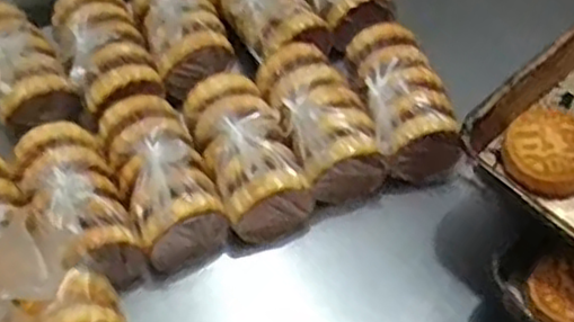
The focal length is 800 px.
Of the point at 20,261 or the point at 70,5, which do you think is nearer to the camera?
the point at 20,261

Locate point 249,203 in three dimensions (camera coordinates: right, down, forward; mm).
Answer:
(-32, 36, 682)

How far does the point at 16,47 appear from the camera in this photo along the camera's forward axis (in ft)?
2.50

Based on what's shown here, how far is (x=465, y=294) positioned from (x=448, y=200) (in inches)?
4.12

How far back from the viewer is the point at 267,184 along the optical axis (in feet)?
2.22

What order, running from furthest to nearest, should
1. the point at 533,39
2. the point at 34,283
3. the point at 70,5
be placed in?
the point at 533,39, the point at 70,5, the point at 34,283

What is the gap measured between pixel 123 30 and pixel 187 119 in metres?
0.12

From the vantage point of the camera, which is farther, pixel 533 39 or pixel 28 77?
pixel 533 39

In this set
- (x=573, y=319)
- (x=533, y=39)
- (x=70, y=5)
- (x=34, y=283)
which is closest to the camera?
(x=34, y=283)

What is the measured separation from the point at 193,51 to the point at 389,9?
0.21 metres

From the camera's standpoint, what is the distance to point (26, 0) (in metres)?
0.88

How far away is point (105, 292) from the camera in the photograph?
632mm

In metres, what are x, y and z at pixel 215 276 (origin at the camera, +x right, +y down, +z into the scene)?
(-0.064, 0.104, 0.717)

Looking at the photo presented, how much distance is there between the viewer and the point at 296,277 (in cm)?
70.5

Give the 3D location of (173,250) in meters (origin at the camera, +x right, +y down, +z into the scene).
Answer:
(-0.095, 0.075, 0.670)

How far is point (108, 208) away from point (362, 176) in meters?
0.22

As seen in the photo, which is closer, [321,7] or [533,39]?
[321,7]

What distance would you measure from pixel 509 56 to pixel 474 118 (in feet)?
1.30

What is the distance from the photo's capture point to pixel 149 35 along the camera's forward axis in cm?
81.9

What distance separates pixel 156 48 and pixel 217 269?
233mm

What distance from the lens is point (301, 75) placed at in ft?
2.47

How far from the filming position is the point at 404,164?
74.7 cm

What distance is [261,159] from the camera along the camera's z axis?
688mm
